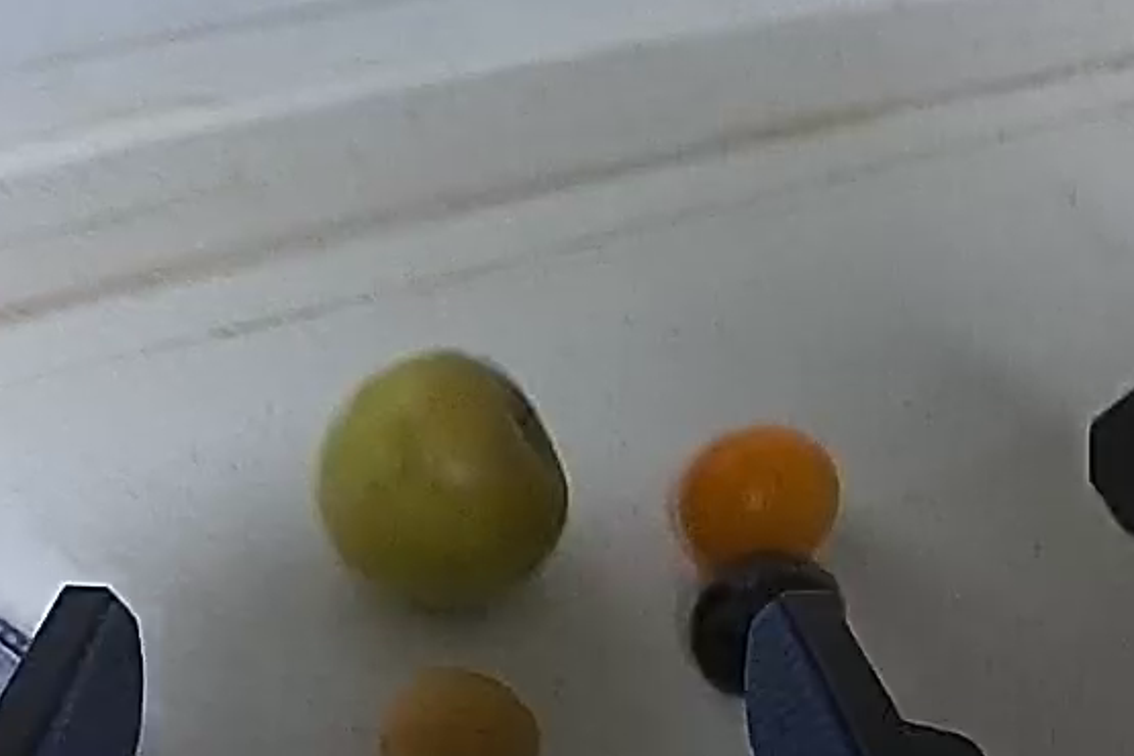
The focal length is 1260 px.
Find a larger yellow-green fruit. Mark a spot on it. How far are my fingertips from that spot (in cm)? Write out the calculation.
Where the fingertips would meet: pixel (442, 621), depth: about 13.1 cm
Larger yellow-green fruit: pixel (440, 487), depth: about 22.4 cm
Ahead = object depth - fingertip depth = 22.4 - 13.1 = 9.3 cm
Right of the fingertips: about -0.1 cm
Down from the fingertips: about 0.0 cm
Straight-line distance = sqrt(ahead^2 + right^2 + down^2) = sqrt(9.3^2 + (-0.1)^2 + 0.0^2) = 9.3 cm
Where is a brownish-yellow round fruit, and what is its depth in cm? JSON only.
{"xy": [452, 736], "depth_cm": 19.8}
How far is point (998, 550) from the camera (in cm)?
26.0
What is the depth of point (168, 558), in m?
0.26
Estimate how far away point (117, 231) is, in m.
0.32
